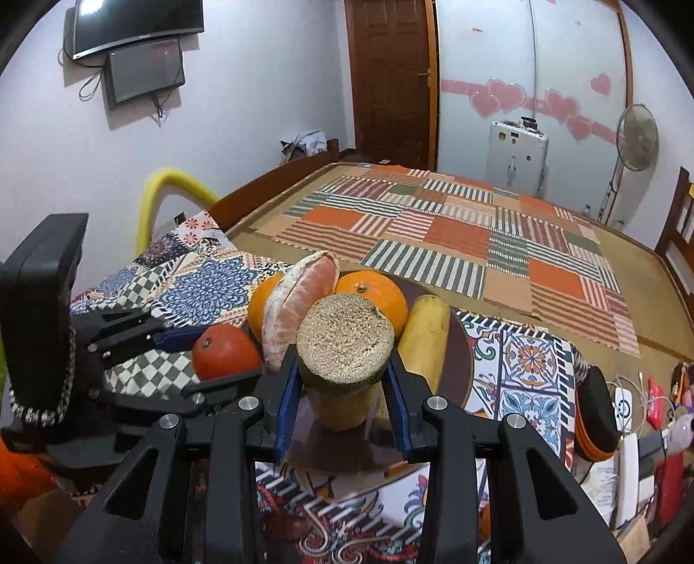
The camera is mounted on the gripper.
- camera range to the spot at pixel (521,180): 48.1in
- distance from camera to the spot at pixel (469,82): 49.9in
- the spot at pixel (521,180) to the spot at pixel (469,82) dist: 31.2in
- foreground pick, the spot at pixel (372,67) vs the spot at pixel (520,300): The spot at pixel (520,300)
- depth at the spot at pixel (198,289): 12.4in
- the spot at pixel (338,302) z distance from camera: 4.5in
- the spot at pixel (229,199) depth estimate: 30.6in
